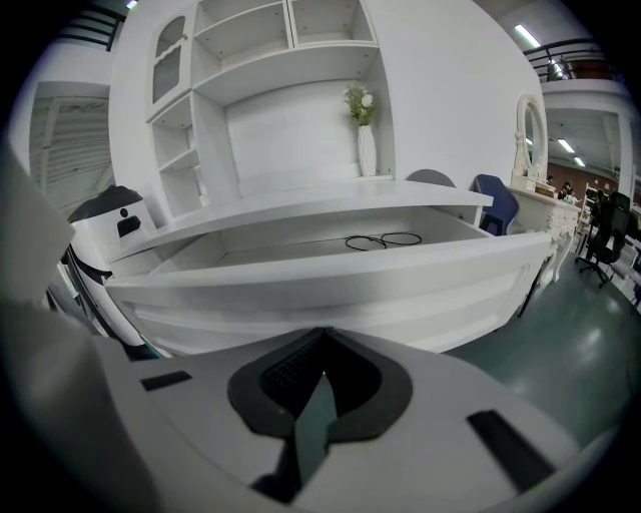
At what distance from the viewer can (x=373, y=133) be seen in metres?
0.51

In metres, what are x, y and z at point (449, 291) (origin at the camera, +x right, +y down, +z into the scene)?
(0.107, 0.029, 0.105)

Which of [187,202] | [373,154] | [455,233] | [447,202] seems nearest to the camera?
[447,202]

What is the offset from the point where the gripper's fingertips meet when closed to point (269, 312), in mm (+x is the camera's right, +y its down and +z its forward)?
(-34, -10, 3)

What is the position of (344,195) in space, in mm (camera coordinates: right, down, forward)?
(27, -76, 180)

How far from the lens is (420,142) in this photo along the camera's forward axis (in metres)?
0.58

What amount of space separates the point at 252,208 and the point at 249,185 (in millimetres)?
633

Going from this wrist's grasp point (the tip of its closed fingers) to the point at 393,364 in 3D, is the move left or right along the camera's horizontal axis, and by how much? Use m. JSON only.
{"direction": "right", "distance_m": 0.040}

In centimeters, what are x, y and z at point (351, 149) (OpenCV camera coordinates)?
(13.4, -50.1, 61.7)

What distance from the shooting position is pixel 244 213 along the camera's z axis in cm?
17.3

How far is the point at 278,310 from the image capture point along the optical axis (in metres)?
0.11

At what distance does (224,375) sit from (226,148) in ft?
2.84

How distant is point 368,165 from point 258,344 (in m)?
0.70

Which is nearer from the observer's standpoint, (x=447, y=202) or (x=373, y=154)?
(x=447, y=202)

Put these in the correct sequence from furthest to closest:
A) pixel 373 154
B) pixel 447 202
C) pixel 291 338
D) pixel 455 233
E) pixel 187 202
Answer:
pixel 187 202 > pixel 373 154 > pixel 455 233 > pixel 447 202 > pixel 291 338

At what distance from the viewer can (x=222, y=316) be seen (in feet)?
0.37

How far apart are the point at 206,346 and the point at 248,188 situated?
75.9 centimetres

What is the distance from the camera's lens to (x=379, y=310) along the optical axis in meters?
0.11

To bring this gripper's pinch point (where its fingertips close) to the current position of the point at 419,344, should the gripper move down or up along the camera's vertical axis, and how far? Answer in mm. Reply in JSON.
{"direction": "down", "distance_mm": 29}

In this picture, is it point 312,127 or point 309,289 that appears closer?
point 309,289

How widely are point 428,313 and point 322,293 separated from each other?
9.3cm

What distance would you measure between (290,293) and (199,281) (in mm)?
78

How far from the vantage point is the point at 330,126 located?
1.860 feet

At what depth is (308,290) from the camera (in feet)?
0.34

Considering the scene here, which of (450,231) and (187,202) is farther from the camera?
(187,202)

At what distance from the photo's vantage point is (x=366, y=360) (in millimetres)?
65

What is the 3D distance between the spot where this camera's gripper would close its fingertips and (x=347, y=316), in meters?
0.03
